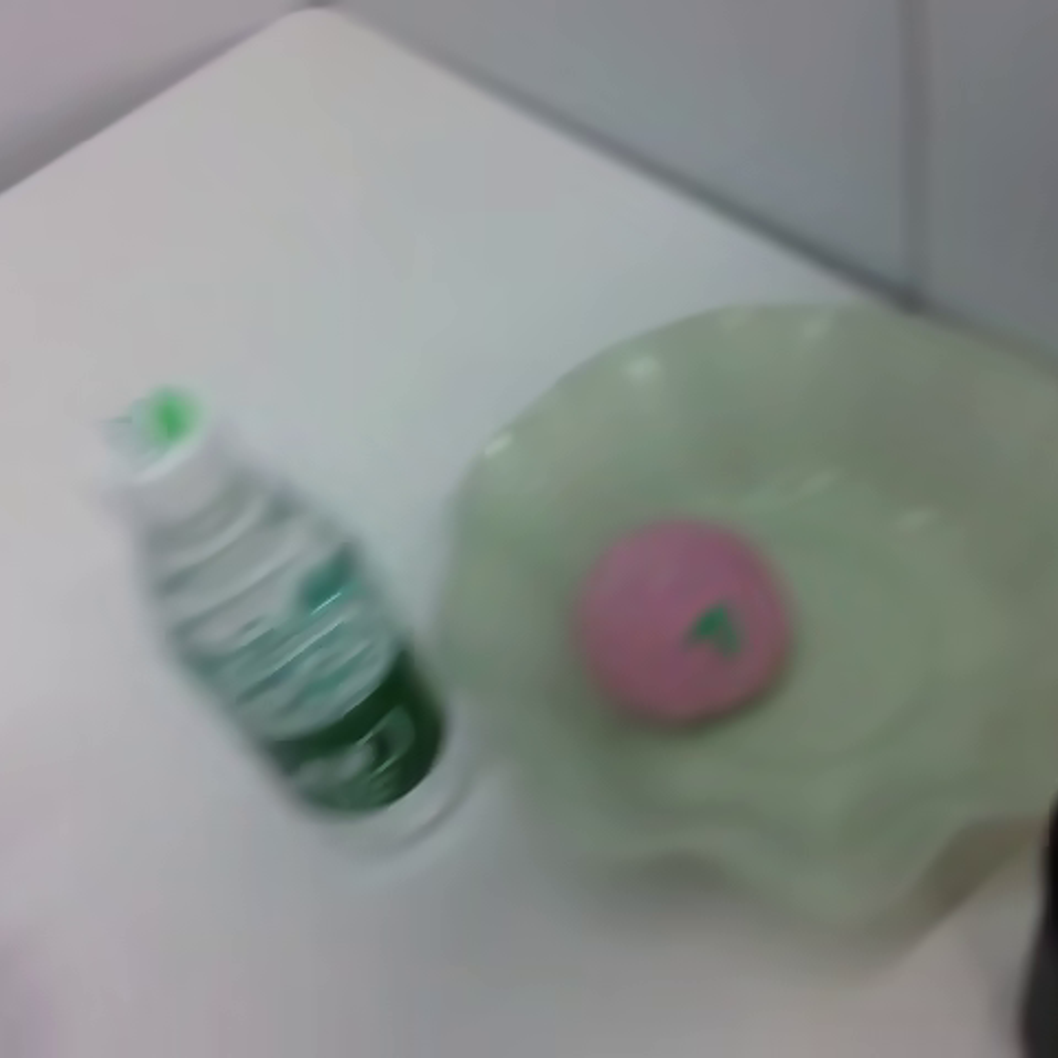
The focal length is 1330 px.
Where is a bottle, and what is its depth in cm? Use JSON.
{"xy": [274, 616], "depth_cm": 34.3}
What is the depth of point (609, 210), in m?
0.60
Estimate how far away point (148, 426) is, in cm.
30.8
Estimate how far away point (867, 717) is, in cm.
42.5
